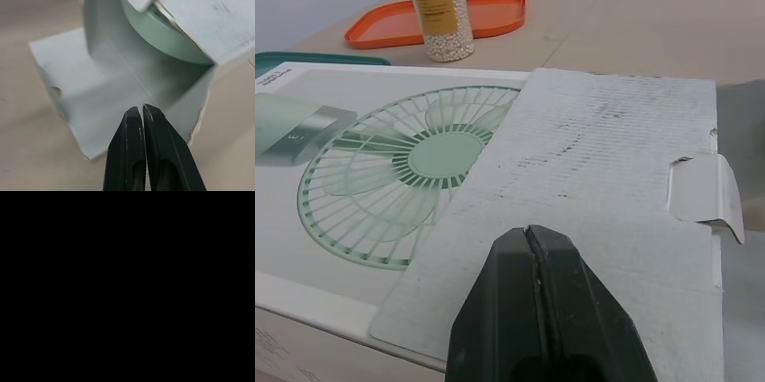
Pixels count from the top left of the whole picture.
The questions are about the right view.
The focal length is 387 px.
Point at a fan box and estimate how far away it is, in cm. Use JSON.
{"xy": [342, 160], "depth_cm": 15.7}
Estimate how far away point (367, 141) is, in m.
0.165
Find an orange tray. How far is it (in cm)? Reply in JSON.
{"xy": [499, 4], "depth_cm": 58.5}
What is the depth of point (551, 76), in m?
0.184
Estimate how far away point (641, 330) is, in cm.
8.8
